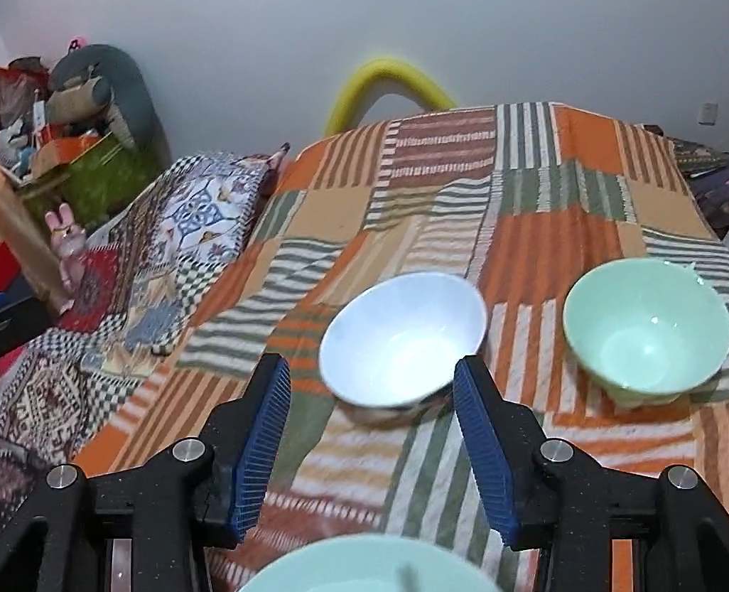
What's the camera's distance to the white bowl?
Answer:
I'd say 40.1 cm.
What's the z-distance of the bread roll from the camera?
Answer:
I don't see any bread roll in this image.
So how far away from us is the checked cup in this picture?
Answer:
I can't find the checked cup in this picture.
depth of pixel x=330, y=80
Answer:
The depth is 138.1 cm.
